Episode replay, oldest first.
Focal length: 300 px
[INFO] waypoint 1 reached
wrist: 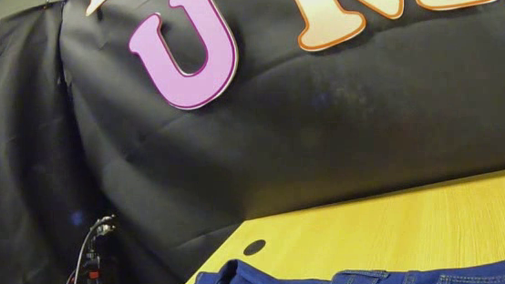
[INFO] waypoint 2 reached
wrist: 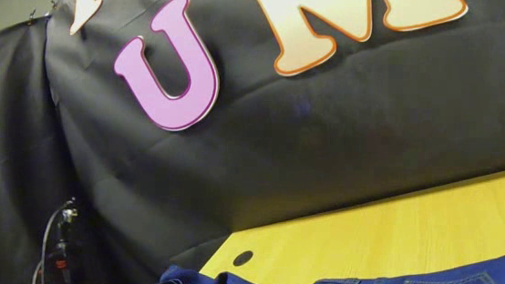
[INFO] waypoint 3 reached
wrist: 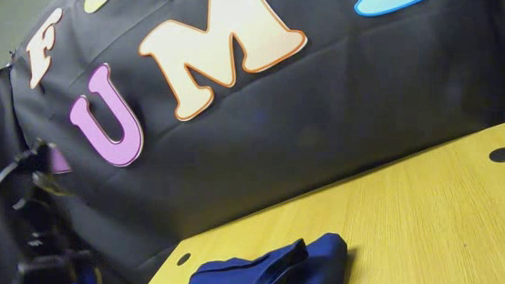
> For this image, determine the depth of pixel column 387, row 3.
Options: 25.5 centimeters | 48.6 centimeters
48.6 centimeters
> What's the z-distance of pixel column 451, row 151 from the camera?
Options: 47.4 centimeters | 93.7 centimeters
47.4 centimeters
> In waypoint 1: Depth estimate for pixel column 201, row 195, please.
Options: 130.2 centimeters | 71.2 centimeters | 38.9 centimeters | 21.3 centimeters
71.2 centimeters
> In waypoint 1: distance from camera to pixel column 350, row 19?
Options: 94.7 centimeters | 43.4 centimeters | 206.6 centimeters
43.4 centimeters
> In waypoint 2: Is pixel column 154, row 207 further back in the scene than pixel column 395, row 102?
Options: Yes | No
Yes
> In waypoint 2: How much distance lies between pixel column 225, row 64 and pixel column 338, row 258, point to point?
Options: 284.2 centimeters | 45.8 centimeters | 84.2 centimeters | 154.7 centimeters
45.8 centimeters
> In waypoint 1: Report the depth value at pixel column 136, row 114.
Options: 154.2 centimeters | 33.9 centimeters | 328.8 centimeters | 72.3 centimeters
72.3 centimeters
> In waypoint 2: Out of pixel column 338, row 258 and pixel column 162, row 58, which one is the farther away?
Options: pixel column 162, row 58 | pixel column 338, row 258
pixel column 162, row 58
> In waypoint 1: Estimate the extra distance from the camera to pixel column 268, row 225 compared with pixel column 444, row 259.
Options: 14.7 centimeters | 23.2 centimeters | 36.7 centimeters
36.7 centimeters
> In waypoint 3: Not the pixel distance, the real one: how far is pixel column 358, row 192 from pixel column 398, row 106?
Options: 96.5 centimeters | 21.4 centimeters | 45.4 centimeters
21.4 centimeters
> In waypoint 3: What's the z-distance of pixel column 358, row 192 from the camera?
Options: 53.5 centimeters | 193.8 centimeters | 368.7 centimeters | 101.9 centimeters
53.5 centimeters
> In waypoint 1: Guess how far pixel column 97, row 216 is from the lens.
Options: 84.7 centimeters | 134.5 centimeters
84.7 centimeters
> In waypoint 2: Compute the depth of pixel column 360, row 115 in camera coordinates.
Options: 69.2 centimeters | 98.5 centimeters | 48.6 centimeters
48.6 centimeters
